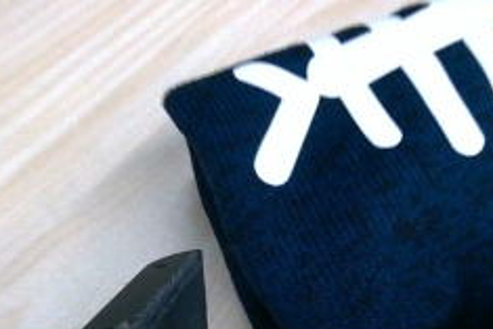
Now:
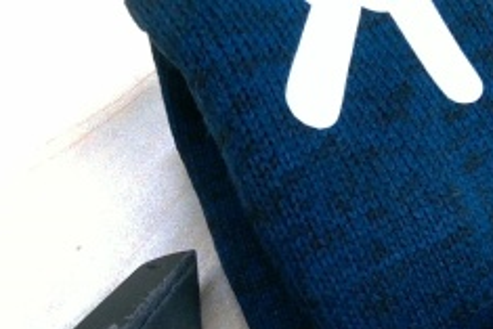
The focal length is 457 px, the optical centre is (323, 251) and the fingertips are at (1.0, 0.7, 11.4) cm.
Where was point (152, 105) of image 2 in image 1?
[184, 155]
